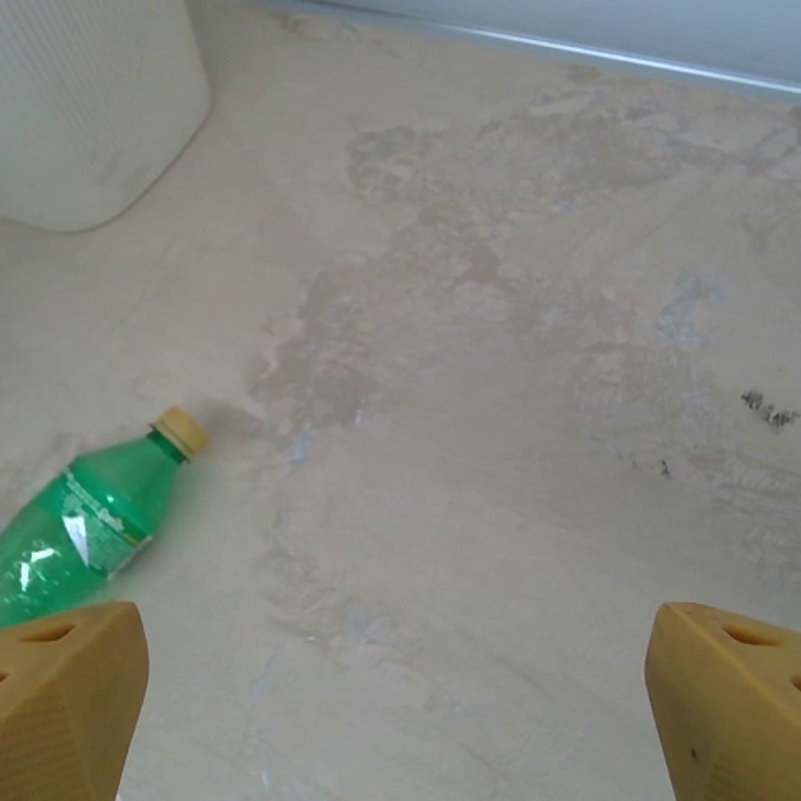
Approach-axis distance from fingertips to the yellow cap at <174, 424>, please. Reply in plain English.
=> Depth-wise, along the approach, the yellow cap at <174, 424> lies in front of the fingers by 25.4 centimetres.
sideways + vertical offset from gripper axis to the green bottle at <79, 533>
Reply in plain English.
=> The alignment correction needed for the green bottle at <79, 533> in the gripper frame is 16.2 centimetres left and 13.9 centimetres down.
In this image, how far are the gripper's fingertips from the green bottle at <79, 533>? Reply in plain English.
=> From the fingertips, the distance to the green bottle at <79, 533> comes to 28.8 centimetres.
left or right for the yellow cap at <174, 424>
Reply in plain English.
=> In the photo, the yellow cap at <174, 424> is found to the left of the gripper.
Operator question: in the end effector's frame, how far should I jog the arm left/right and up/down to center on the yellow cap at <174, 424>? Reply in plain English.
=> The sideways and vertical offset from the gripper's axis to the yellow cap at <174, 424> is 12.7 centimetres left and 10.9 centimetres down.
